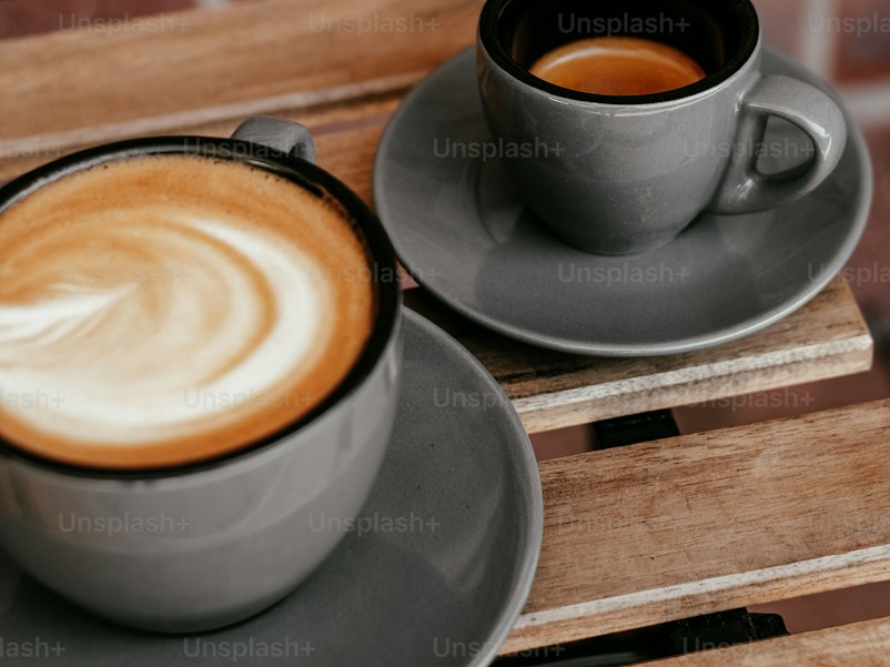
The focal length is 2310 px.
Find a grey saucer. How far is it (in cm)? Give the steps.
Location: (587, 289)
Edges: (375, 205), (837, 269)
Size in the image = √((837 − 375)² + (269 − 205)²) = 466 px
Real size ≈ 11.9 cm
Depth = focal length × real size / size in the image = 2310 × 11.9 / 466 = 59.0 cm
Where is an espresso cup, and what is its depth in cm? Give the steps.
Location: (650, 133)
Edges: (478, 33), (823, 177)
Size in the image = √((823 − 478)² + (177 − 33)²) = 374 px
Real size ≈ 9.4 cm
Depth = focal length × real size / size in the image = 2310 × 9.4 / 374 = 58.1 cm
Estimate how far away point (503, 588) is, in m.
0.505
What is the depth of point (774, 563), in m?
0.536
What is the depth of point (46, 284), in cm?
50.6
